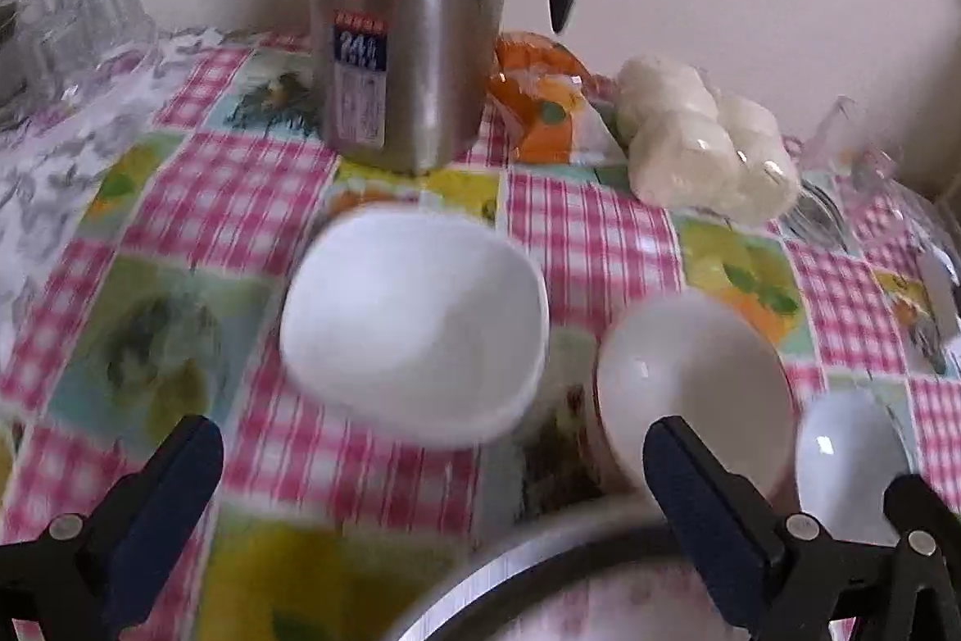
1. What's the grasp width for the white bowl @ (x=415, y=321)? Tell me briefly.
About 11.1 cm, judging by the image.
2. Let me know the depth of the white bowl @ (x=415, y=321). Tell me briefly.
The white bowl @ (x=415, y=321) sits about 26.8 cm away.
